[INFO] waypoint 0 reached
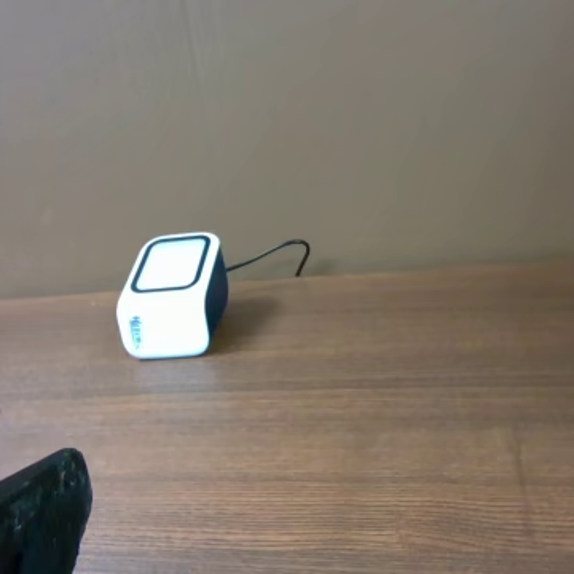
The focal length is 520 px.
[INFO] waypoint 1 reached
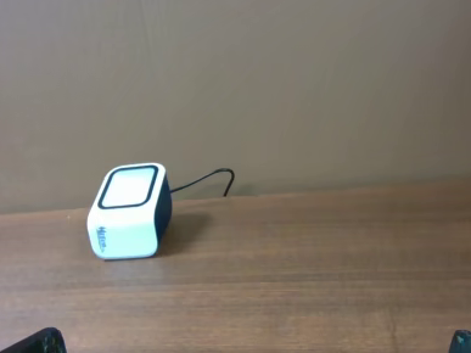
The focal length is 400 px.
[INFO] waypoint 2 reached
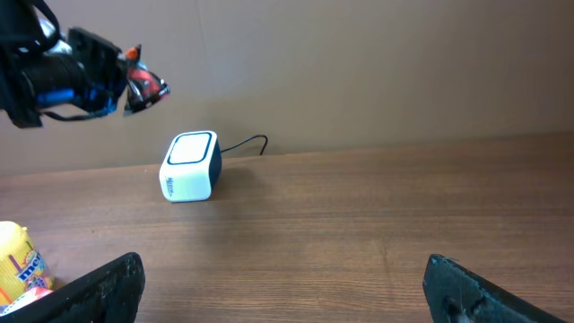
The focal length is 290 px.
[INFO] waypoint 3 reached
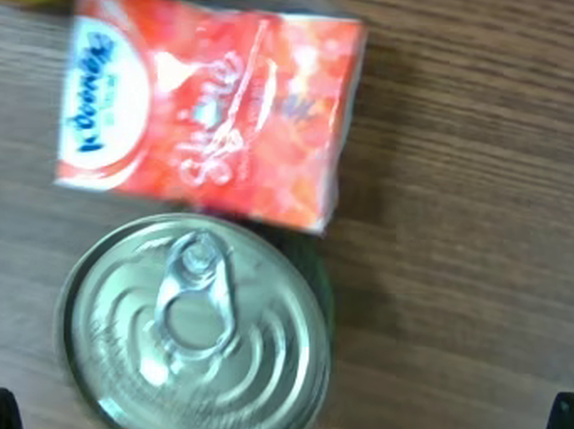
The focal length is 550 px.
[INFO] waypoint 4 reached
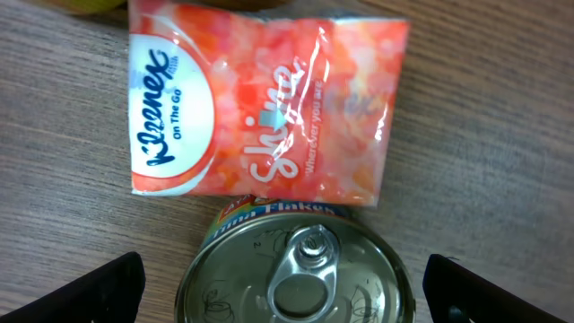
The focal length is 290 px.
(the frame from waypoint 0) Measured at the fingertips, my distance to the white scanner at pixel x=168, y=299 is 16.9 in.
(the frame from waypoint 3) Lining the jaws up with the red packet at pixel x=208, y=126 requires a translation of 0.7 in to the left and 1.4 in up.
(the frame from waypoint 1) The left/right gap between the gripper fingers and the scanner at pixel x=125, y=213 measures 6.5 in to the left.
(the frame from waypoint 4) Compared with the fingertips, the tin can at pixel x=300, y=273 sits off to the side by 0.2 in to the right.
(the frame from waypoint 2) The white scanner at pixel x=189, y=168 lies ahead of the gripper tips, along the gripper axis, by 14.5 in.
